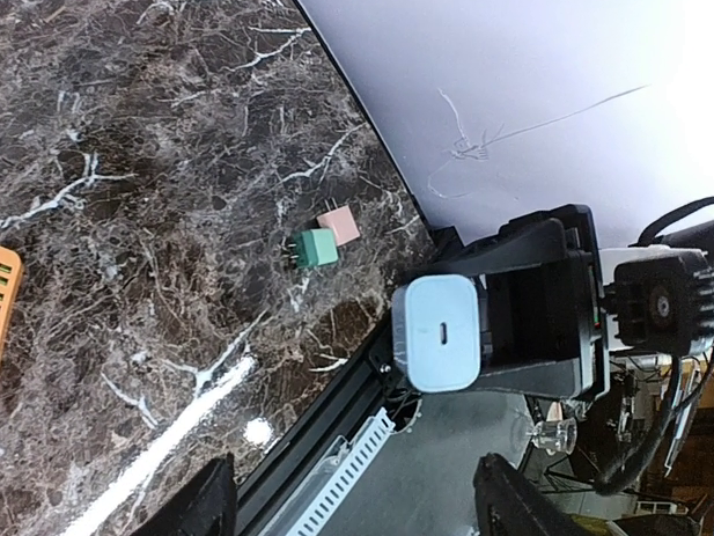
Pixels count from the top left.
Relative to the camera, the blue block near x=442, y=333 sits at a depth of fourteen centimetres.
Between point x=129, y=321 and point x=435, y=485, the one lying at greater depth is point x=435, y=485.
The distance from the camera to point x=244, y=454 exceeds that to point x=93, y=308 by eight centimetres.
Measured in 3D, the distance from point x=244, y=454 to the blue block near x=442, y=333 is thirty-two centimetres.
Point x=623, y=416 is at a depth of two hundred sixty-five centimetres.
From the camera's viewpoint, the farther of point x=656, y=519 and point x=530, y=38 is point x=656, y=519.
